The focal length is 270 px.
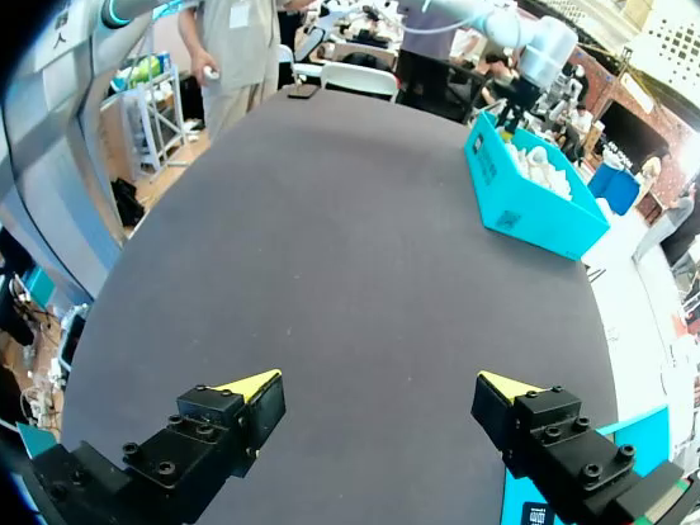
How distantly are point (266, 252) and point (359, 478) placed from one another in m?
0.320

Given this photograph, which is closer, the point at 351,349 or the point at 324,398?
the point at 324,398

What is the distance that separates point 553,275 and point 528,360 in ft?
0.769

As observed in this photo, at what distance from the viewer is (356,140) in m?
0.616

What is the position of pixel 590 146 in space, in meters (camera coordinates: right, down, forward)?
(4.415, -2.348, 3.139)

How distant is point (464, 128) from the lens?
2.724 feet

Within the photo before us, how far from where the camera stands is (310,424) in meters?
0.252

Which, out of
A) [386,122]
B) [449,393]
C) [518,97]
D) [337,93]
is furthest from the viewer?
[337,93]

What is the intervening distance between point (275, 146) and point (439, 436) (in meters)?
0.623

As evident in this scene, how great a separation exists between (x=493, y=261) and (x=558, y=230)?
0.192 metres

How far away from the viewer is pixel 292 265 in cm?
37.3

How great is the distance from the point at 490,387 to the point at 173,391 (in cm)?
33.1

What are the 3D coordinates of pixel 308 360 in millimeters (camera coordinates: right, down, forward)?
(-50, 114, 297)

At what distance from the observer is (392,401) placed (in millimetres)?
278

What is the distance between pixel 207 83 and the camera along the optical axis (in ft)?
2.472

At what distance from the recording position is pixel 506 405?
0.227ft

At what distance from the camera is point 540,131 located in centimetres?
317.7

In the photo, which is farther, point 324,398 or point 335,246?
point 335,246

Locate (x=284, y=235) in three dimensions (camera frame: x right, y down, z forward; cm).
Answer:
(-10.1, -4.2, 40.4)

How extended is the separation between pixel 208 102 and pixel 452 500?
130.4cm

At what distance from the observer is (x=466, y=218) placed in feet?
1.625

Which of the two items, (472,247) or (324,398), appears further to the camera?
(472,247)

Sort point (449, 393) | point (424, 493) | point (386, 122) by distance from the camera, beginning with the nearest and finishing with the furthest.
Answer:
point (424, 493), point (449, 393), point (386, 122)
